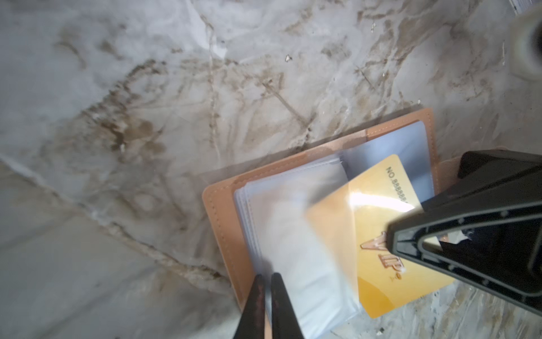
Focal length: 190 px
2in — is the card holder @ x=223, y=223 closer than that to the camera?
no
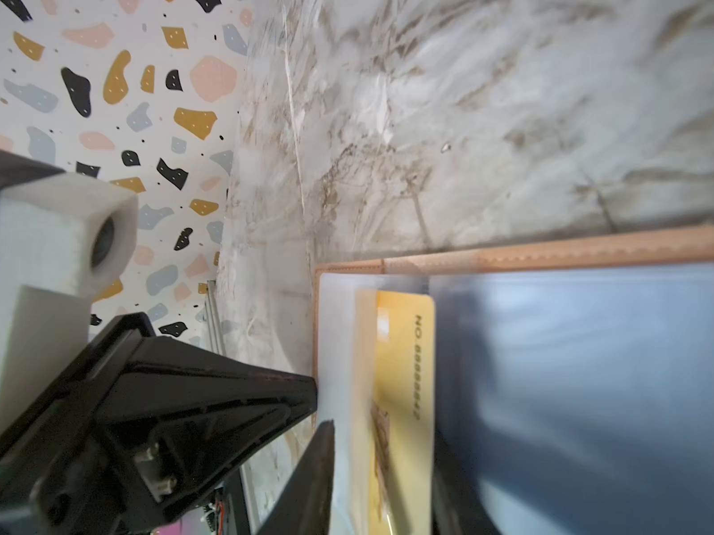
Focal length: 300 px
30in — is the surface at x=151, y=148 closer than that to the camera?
yes
